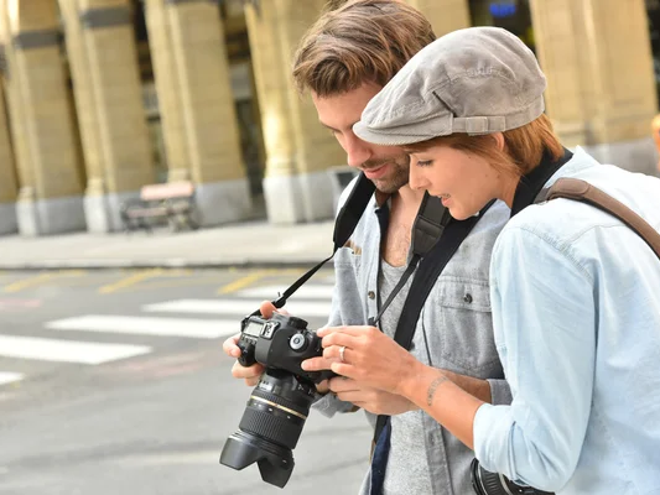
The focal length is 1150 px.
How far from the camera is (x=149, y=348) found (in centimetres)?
1001

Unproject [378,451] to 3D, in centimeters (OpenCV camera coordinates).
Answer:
(10, 44, 247)

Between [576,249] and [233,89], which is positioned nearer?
[576,249]

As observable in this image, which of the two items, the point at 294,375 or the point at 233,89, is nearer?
the point at 294,375

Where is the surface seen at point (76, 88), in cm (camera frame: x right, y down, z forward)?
(-626, -392, 2825)

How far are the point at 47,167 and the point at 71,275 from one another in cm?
1242

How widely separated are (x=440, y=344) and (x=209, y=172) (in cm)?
2195

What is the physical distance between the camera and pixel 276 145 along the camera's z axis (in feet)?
72.1

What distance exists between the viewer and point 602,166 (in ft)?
6.35

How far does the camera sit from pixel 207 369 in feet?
28.9

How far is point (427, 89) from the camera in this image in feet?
6.01

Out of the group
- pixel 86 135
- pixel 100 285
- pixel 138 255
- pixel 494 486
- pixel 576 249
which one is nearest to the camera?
pixel 576 249

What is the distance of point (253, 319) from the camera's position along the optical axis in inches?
98.0

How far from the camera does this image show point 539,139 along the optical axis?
1947 millimetres

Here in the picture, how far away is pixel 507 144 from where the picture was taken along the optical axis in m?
1.90

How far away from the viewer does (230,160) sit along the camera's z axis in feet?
79.5

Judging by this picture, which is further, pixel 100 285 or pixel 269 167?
pixel 269 167

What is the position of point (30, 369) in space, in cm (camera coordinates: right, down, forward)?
(-255, 104, 975)

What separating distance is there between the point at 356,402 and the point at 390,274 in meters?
0.37

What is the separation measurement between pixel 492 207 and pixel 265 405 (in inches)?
25.1

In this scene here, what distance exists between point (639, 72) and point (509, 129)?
15.4m

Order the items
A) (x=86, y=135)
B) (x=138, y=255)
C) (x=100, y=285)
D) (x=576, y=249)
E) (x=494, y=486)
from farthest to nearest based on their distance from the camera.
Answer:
(x=86, y=135) → (x=138, y=255) → (x=100, y=285) → (x=494, y=486) → (x=576, y=249)

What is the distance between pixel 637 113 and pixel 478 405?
15.4 meters
